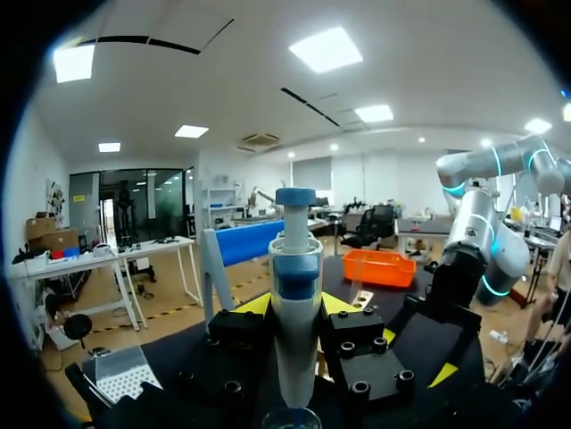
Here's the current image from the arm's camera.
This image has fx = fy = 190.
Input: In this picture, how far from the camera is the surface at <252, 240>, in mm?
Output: 381
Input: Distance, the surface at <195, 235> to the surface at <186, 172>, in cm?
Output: 208.5
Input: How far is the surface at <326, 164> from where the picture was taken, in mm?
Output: 5900
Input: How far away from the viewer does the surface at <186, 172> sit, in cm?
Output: 522.9
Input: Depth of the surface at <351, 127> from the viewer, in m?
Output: 3.556
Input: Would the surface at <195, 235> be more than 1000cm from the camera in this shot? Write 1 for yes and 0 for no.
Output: 0
